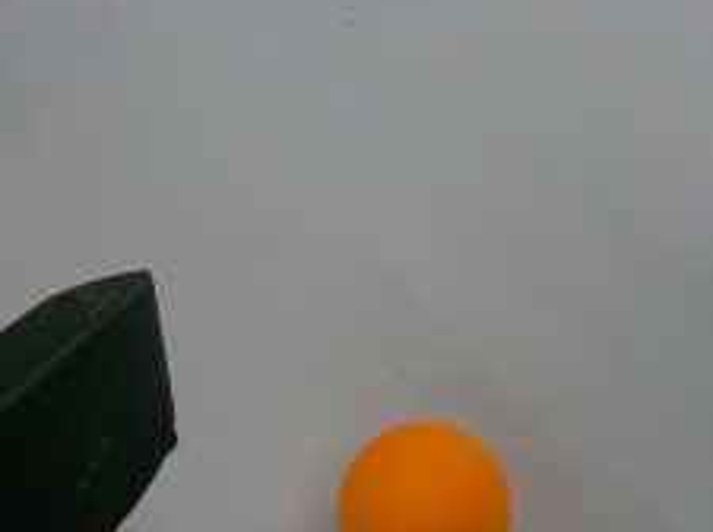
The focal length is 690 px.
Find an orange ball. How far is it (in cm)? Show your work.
Pixel: (423, 508)
Edges: (340, 509), (508, 509)
Span in the image = 508 − 340 = 168 px
Real span ≈ 3.8 cm
Distance from the camera = focal length × real span ÷ span in the image = 690 × 3.8 ÷ 168 = 15.6 cm
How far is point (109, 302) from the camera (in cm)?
7.9
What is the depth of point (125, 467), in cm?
7.9
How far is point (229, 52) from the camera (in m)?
0.265
